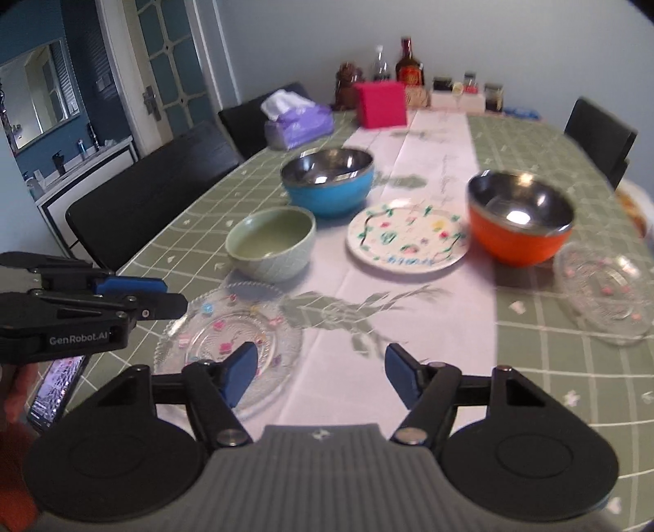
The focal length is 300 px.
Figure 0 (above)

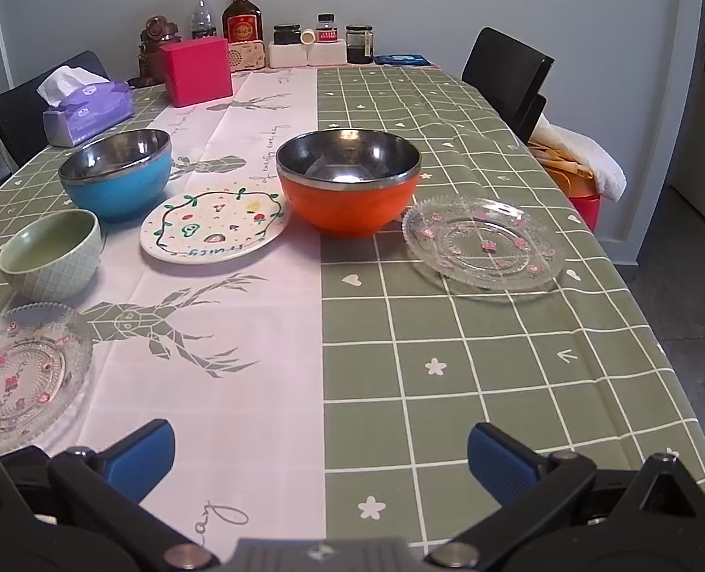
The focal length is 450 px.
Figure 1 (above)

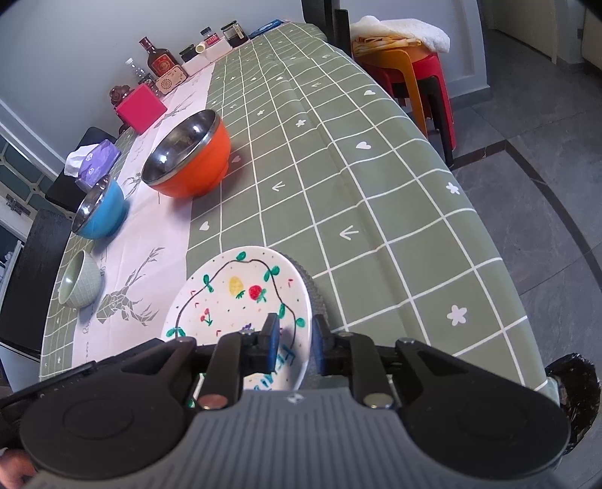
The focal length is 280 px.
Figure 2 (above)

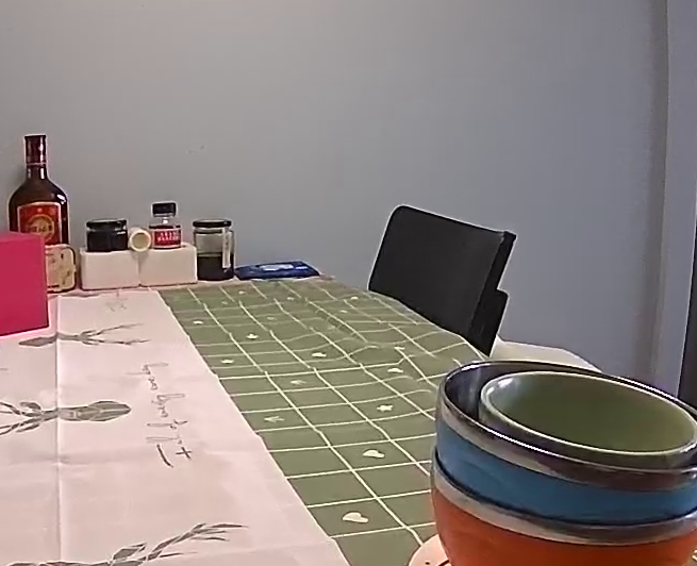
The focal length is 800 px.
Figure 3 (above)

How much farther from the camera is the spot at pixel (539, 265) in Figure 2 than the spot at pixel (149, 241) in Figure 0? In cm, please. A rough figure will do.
23
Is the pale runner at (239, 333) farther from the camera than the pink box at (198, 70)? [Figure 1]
no
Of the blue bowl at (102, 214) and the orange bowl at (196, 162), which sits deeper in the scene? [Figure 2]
blue bowl
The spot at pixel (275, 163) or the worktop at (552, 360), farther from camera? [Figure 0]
spot at pixel (275, 163)
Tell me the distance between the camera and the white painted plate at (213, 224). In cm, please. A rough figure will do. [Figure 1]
42
